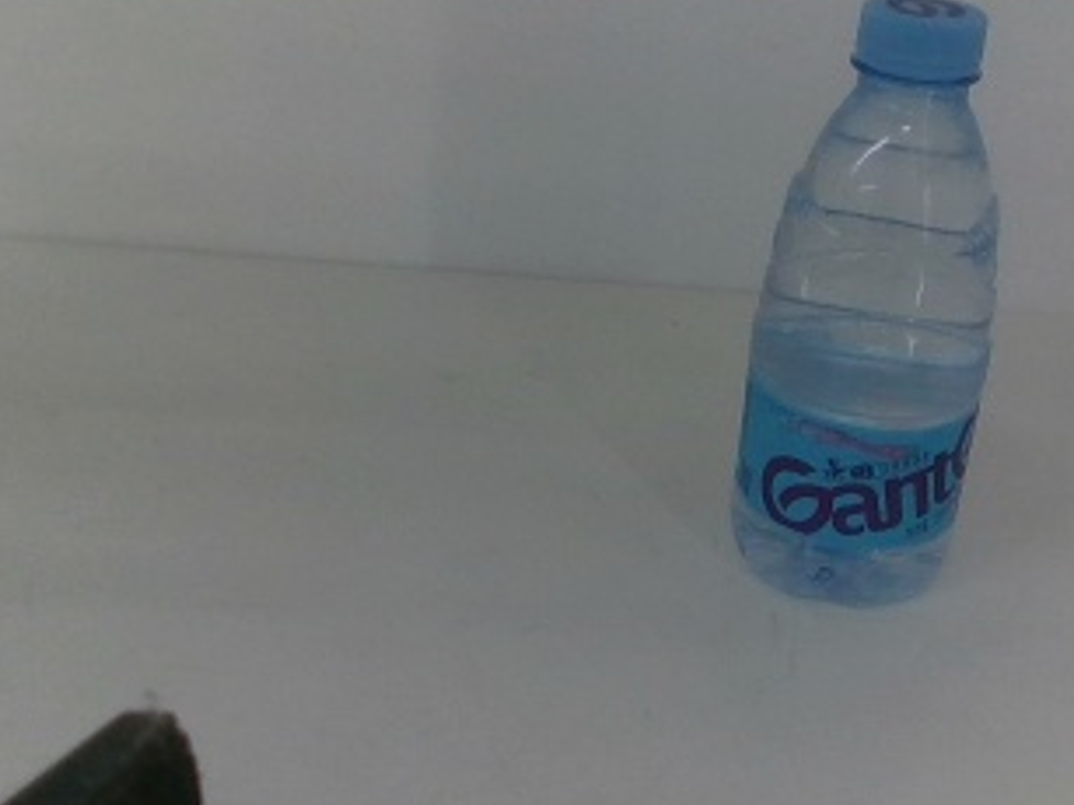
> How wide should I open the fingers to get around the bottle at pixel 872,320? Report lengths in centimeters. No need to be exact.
Something like 6 centimeters.
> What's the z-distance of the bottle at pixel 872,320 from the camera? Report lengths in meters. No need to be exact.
I'd say 0.41 meters.
